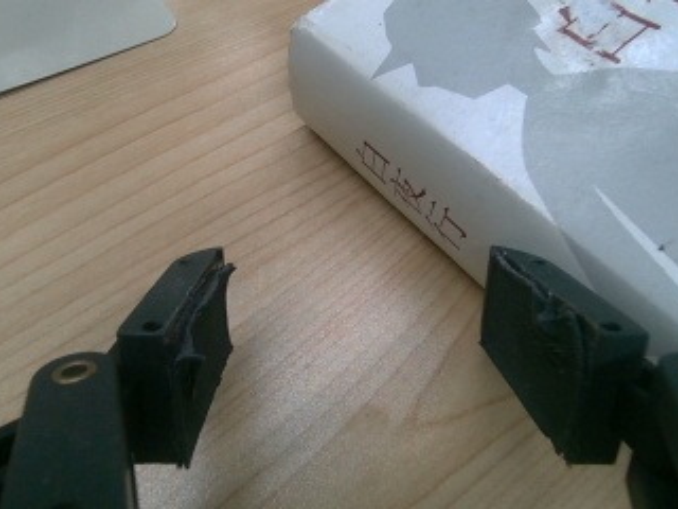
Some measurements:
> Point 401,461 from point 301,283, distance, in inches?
about 2.0 in
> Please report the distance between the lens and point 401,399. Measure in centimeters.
about 11.1 cm
